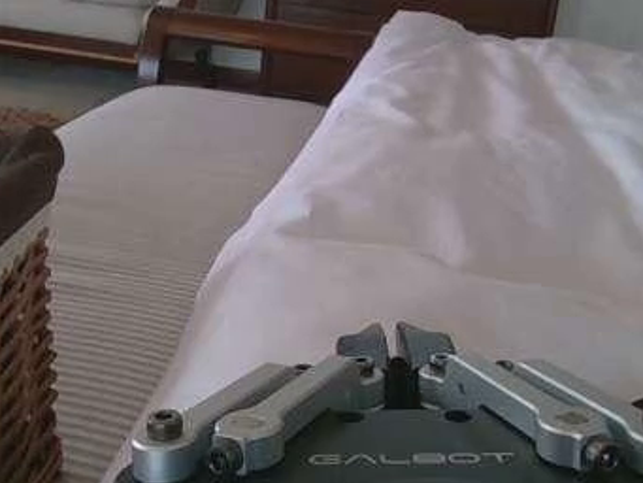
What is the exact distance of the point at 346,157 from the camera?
0.508 meters

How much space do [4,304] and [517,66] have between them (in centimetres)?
85.4

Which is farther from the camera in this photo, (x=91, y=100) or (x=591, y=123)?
(x=91, y=100)

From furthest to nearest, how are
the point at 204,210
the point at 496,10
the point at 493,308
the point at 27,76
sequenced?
the point at 27,76
the point at 496,10
the point at 204,210
the point at 493,308

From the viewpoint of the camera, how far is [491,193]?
1.625 feet

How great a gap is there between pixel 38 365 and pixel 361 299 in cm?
21.2

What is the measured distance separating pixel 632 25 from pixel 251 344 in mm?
3372

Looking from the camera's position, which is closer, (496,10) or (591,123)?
(591,123)

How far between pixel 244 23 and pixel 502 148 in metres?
1.004

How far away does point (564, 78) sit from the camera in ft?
3.294

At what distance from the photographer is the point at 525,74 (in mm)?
1001

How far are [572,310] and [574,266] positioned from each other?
0.097 m

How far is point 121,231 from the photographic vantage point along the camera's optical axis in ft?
2.684

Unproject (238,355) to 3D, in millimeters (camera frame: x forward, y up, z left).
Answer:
(265, -39, 29)

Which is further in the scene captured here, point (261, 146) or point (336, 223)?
point (261, 146)

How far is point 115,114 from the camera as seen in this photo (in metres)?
1.264

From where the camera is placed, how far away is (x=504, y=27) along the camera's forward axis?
2.784 m

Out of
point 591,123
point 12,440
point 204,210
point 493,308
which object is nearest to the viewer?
point 493,308

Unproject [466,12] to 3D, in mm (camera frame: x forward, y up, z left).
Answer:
(2780, 882, -559)

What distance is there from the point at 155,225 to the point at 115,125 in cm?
42.3

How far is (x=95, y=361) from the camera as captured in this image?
585 millimetres

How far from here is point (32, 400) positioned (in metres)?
0.413

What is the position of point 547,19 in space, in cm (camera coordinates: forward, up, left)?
(275.7, 84.9, -86.8)
